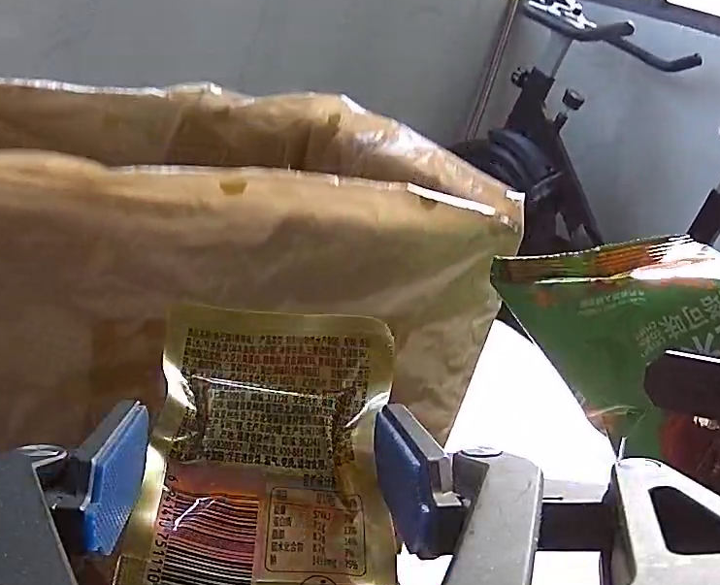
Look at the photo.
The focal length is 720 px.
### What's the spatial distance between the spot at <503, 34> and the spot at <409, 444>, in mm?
2158 mm.

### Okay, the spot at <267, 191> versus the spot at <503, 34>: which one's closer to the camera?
The spot at <267, 191>.

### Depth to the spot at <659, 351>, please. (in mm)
242 mm.

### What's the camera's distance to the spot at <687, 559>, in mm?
73 mm.

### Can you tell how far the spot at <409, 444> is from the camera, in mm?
125 mm.

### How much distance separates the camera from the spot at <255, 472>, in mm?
142 mm.

